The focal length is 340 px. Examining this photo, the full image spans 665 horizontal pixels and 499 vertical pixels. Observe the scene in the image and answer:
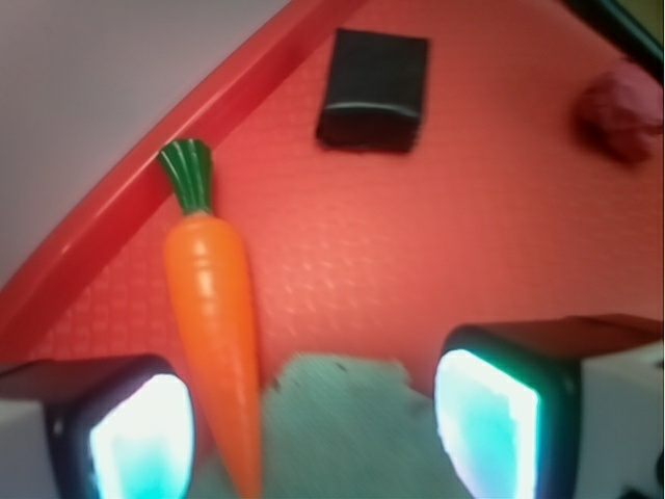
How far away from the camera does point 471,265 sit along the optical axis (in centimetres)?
14.0

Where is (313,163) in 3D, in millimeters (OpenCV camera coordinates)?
(-1, -39, 148)

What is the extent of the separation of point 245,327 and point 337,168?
0.076 m

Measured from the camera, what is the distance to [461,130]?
154 mm

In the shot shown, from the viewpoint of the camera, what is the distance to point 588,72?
0.537ft

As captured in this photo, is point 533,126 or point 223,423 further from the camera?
point 533,126

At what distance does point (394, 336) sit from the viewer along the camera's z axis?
133mm

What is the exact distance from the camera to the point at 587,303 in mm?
137

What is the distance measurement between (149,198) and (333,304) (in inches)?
3.44

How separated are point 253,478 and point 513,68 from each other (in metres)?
0.213

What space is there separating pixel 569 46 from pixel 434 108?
0.307 feet

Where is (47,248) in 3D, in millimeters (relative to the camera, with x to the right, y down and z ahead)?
(-107, -2, 130)

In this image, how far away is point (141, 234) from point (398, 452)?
130 mm

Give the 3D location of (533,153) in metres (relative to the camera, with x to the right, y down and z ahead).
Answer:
(0.100, -0.046, 0.152)

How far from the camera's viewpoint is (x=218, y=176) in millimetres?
146

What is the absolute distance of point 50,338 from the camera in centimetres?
13.1

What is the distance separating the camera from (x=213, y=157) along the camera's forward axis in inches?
5.82

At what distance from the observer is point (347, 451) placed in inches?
4.60

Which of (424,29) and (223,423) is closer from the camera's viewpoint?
(223,423)

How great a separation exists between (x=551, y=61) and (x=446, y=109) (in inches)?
2.75
